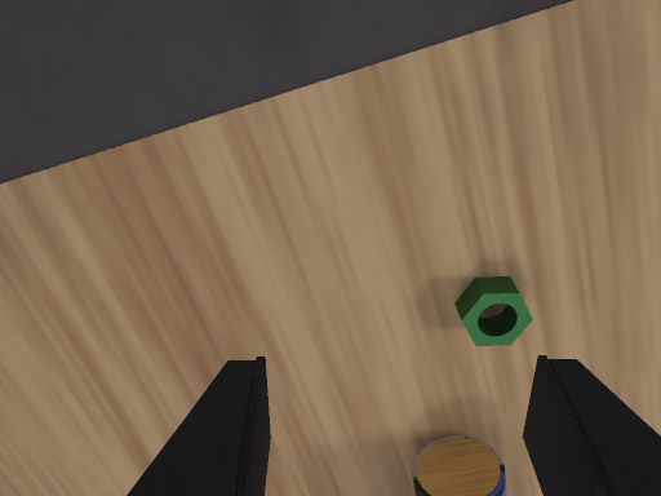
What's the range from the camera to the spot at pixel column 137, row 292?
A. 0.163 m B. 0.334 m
A. 0.163 m
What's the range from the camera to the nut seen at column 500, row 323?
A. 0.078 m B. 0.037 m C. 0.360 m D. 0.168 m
D. 0.168 m
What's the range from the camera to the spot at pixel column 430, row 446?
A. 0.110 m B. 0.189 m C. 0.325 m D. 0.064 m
B. 0.189 m
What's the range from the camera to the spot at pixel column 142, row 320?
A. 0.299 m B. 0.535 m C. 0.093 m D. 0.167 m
D. 0.167 m
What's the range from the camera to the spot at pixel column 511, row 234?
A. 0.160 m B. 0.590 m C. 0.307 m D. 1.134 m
A. 0.160 m
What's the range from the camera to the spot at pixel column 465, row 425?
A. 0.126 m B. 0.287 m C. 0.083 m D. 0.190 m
D. 0.190 m
